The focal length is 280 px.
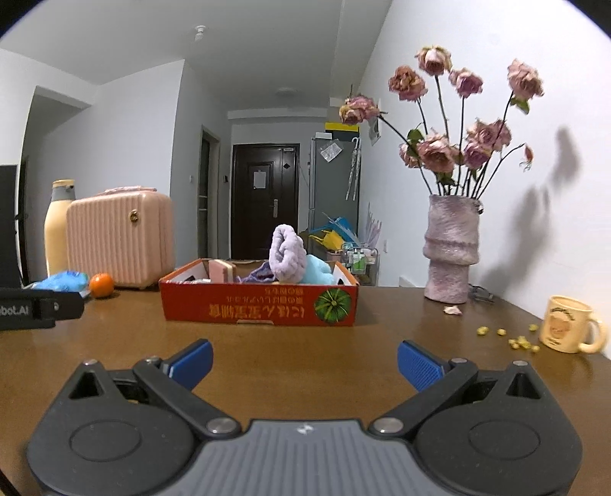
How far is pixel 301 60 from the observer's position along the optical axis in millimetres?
2538

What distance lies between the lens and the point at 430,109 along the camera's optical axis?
1.061 m

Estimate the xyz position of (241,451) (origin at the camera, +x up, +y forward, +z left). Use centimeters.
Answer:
(-3.5, 4.7, 1.3)

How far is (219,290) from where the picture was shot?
17.00 inches

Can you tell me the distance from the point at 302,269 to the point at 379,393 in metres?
0.248

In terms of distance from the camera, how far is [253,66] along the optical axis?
8.714 ft

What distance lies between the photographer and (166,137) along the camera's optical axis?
8.070 feet

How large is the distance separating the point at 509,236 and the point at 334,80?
125.52 inches

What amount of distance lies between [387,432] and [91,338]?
459 millimetres

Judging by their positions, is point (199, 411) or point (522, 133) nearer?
point (199, 411)

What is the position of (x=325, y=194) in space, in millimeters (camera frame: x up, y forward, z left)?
(905, 3063, -212)

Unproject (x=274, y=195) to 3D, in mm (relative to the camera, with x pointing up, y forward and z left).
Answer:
(1381, 4781, 554)

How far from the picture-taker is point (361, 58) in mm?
2228

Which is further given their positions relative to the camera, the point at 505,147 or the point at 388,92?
the point at 388,92

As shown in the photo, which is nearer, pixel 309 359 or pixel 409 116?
pixel 309 359

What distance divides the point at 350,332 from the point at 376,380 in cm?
13.6

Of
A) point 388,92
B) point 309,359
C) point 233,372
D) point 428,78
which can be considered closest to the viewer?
point 233,372

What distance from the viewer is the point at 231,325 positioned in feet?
1.455

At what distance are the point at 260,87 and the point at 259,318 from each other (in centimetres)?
397.7

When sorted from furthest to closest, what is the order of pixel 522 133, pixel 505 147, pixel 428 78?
pixel 428 78 → pixel 505 147 → pixel 522 133

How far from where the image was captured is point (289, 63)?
2638 mm

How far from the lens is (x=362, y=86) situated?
269.8 centimetres

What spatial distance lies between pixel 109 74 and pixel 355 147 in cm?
315.0
